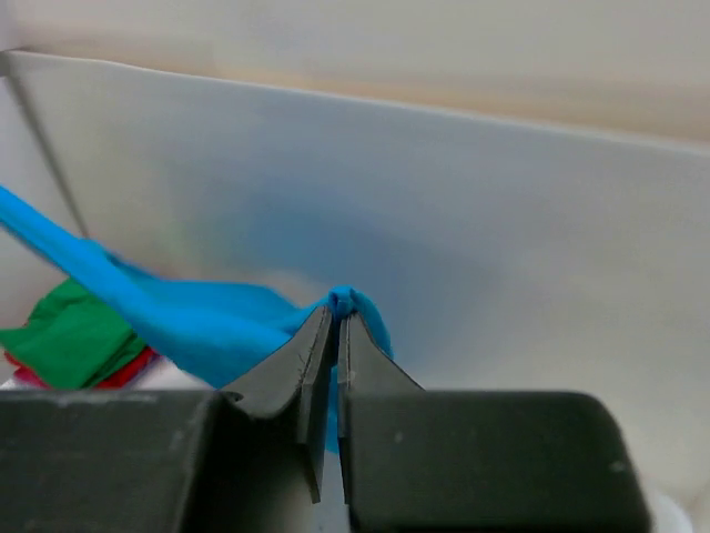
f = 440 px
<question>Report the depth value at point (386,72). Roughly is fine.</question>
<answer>50 cm.</answer>
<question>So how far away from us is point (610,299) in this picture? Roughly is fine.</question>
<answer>47 cm.</answer>
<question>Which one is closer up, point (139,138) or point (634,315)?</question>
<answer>Point (634,315).</answer>
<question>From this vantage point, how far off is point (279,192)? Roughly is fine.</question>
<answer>62 cm.</answer>
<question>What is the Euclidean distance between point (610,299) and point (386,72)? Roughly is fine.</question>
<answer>36 cm.</answer>
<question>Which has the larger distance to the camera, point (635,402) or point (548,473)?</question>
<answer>Point (635,402).</answer>
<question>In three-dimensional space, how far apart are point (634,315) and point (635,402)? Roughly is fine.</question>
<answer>13 cm.</answer>
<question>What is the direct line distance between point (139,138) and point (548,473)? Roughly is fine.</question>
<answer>80 cm.</answer>
